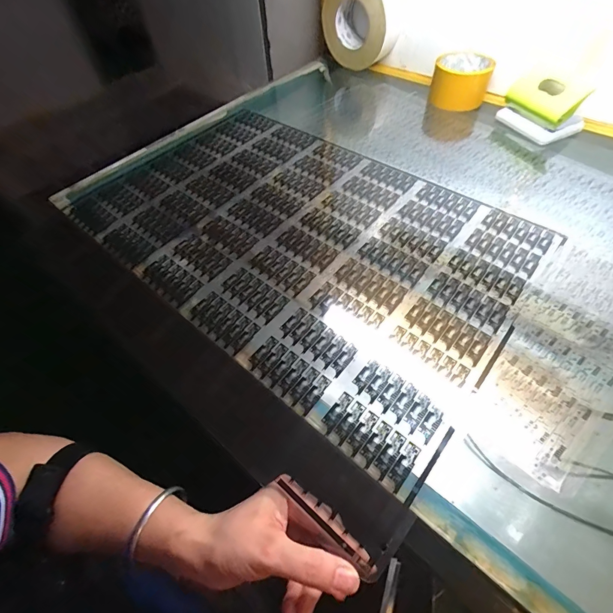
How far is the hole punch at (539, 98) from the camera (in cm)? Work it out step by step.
Edges: (511, 84), (584, 127)
Real size ~ 12.5 cm
Size in pixels = sqrt((584 - 511)**2 + (127 - 84)**2) = 85 px
Focal length ~ 340 px
Depth = focal length * real size / size in pixels = 340 * 12.5 / 85 = 50.0 cm
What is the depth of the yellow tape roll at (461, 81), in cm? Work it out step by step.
Edges: (431, 80), (490, 80)
Real size ~ 9.8 cm
Size in pixels = 490 - 431 = 59 px
Depth = focal length * real size / size in pixels = 340 * 9.8 / 59 = 56.5 cm
